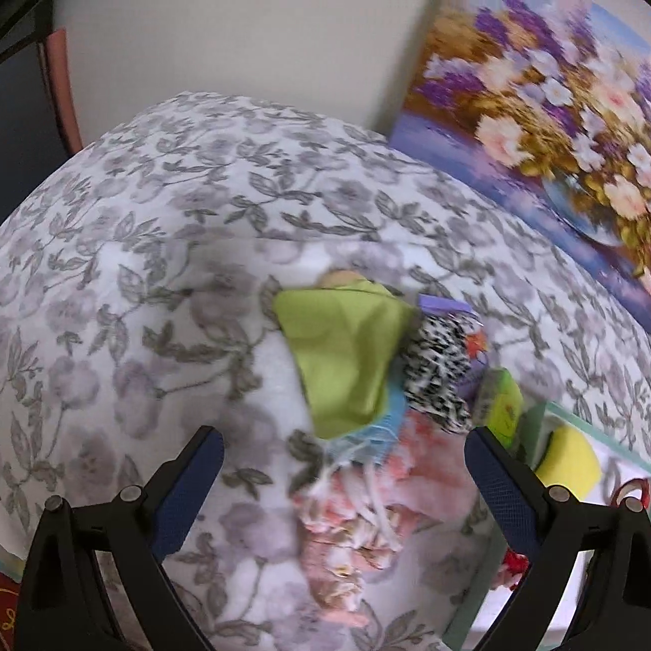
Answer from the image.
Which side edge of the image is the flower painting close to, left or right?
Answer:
right
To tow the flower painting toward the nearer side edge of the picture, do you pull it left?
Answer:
no
